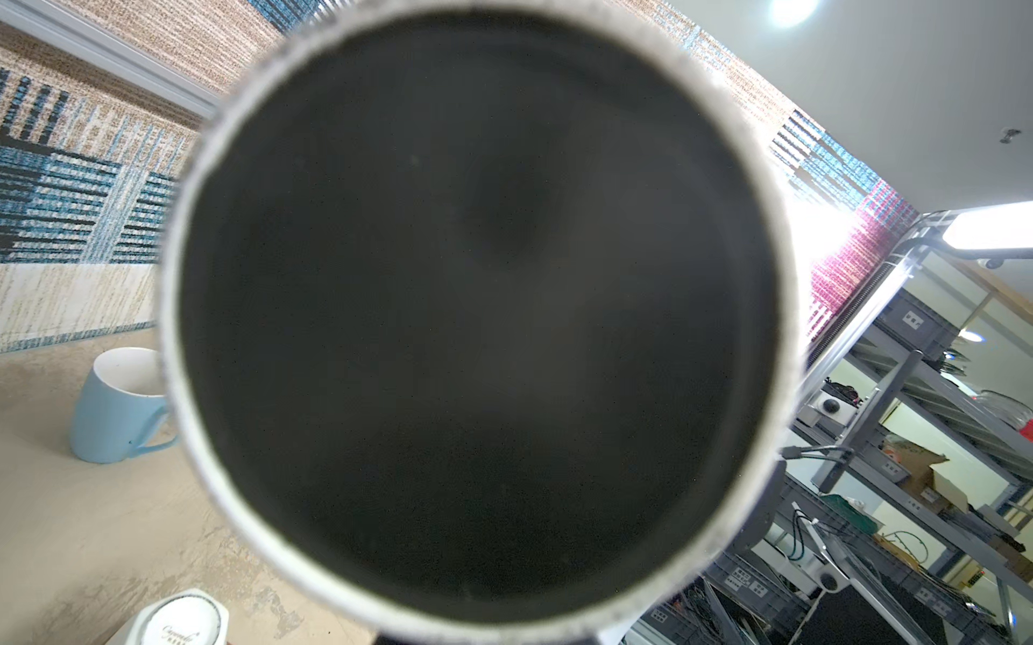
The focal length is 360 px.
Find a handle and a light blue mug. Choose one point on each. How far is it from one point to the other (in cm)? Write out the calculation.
Handle: at (152, 426), depth ≈ 41.7 cm
Light blue mug: at (120, 408), depth ≈ 38.2 cm
Gap in the image plane ≈ 2.8 cm
Depth gap = 41.7 − 38.2 = 3.5 cm
Distance = √(gap in the image plane² + depth gap²) = √(2.8² + 3.5²) = 4.5 cm
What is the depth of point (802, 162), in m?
0.636
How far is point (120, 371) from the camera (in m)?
0.405
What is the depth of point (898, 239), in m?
0.650
